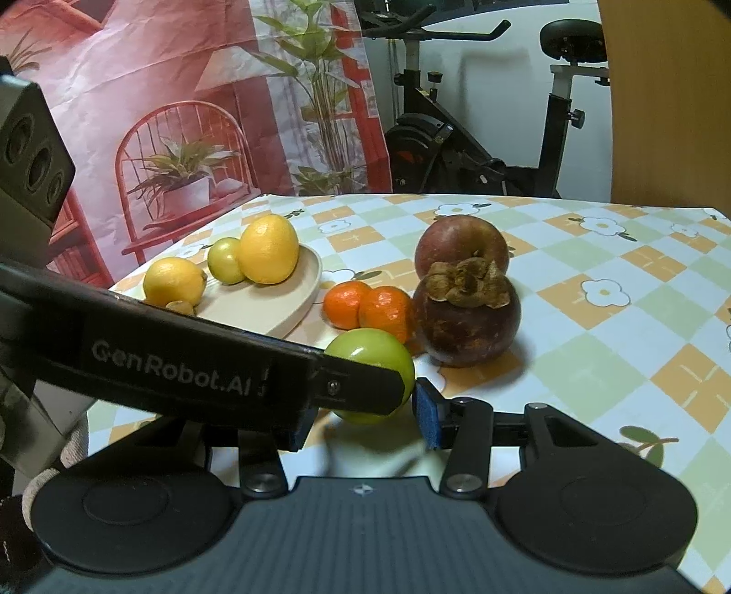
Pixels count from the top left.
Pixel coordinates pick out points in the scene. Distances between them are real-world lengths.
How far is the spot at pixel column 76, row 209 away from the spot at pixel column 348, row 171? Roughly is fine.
about 90 cm
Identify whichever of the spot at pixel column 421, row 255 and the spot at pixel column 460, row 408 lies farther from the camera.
the spot at pixel column 421, row 255
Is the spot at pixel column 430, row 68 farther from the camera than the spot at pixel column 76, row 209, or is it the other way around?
the spot at pixel column 430, row 68
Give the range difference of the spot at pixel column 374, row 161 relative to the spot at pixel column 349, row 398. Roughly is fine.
about 107 cm
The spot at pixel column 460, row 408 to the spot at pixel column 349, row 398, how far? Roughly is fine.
about 4 cm
